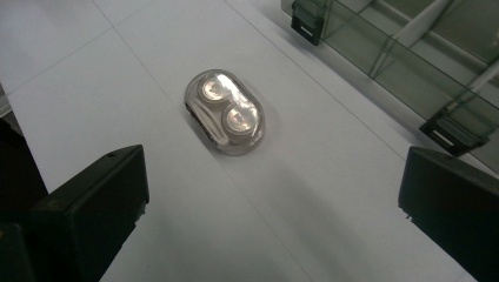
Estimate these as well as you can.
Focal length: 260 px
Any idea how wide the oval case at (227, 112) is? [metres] 0.040 m
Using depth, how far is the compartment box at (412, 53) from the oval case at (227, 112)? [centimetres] 11.1 cm
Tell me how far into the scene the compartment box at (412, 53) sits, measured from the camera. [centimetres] 13.8 cm
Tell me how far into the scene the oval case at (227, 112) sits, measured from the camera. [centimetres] 16.7 cm
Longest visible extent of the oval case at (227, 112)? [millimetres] 65 mm
